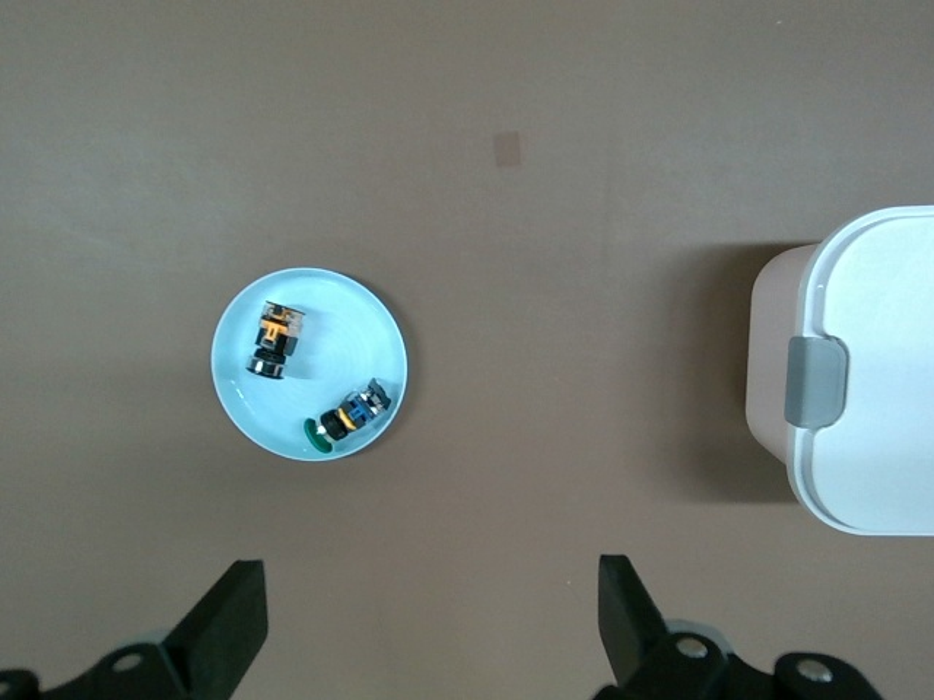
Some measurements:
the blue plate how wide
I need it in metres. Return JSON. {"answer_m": 0.185}
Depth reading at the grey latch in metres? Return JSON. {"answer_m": 0.383}
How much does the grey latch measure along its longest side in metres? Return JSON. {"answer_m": 0.062}
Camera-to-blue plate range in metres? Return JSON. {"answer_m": 0.543}
